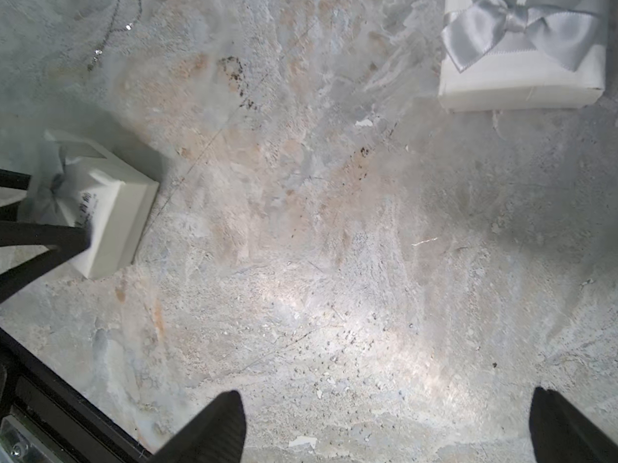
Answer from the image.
[INFO] depth reading for the surface at (429, 226): 19.0 centimeters
[INFO] the surface at (356, 442) depth value: 21.8 centimeters
[INFO] depth at the surface at (508, 185): 16.9 centimeters
[INFO] measured distance the surface at (356, 442) to the surface at (588, 90): 22.9 centimeters
[INFO] camera-nearest of the surface at (588, 90) and the surface at (400, 8): the surface at (588, 90)
[INFO] the surface at (315, 167) or the surface at (77, 391) in front: the surface at (315, 167)
